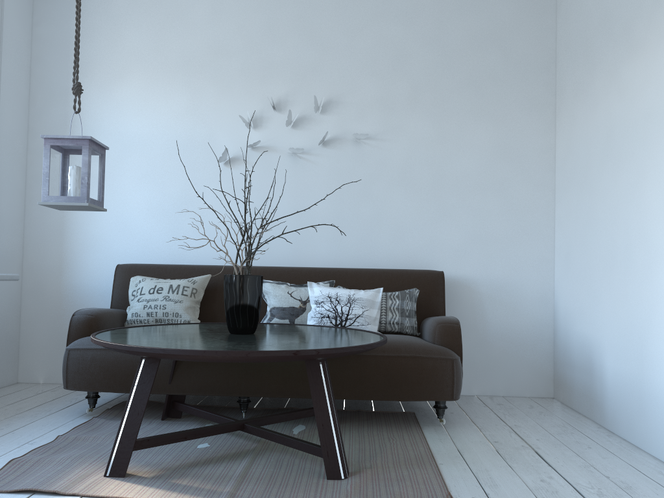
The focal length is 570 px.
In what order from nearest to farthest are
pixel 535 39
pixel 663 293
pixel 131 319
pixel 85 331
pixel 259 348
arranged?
pixel 259 348, pixel 663 293, pixel 85 331, pixel 131 319, pixel 535 39

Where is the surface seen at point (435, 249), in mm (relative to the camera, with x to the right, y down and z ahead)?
(702, -65, 3904)

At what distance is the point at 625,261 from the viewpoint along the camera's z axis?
287 cm

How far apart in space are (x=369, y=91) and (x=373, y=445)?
2.41m

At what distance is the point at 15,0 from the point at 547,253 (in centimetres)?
396

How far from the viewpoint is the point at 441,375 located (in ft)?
9.61

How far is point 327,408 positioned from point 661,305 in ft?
5.07

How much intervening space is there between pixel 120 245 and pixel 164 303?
30.9 inches

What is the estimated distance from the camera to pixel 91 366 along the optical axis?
2.97 m

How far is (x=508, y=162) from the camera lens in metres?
3.91

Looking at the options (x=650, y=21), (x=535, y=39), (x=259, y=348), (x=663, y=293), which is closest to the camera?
(x=259, y=348)

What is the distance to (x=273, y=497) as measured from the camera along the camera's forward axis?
1.98 metres

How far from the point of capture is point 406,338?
3.09 meters

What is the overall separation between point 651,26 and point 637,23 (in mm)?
156

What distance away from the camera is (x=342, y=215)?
393 centimetres

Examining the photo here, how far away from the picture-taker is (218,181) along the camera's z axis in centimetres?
397

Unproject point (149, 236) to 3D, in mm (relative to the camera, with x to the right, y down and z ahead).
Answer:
(-1263, -161, 3977)

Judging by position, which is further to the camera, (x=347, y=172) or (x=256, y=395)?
(x=347, y=172)

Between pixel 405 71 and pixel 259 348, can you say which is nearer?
pixel 259 348

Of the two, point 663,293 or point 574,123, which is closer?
point 663,293

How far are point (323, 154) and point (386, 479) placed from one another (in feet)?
7.80

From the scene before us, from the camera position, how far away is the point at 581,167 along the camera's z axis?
3.45 metres

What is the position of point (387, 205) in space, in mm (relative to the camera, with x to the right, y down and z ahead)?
(379, -367, 3926)
